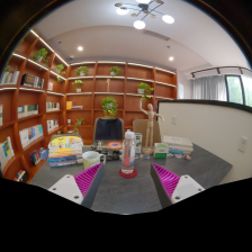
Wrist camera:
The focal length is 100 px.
<question>How far away does the white cup at (92, 161) sit from the point where this was shot? Use centimetres. Number only.</question>
<answer>36.2</answer>
<question>Camera distance of the dark grey table at (126, 194)? Use centimetres. Number only.</question>
<answer>29.7</answer>
<question>depth check: point (105, 181) vs the dark chair at (109, 129), which is farther</question>
<answer>dark chair at (109, 129)</answer>
<question>How far into the scene is point (202, 139), counting from the camera? Use centimetres. Number only.</question>
<answer>70.1</answer>
<question>What's the range from the camera to point (73, 135)? Use centimetres. Number only.</question>
<answer>57.6</answer>
<question>Is the distance from the camera to point (143, 154) greater than the distance to point (164, 105)? Return a boolean.</question>
<answer>false</answer>
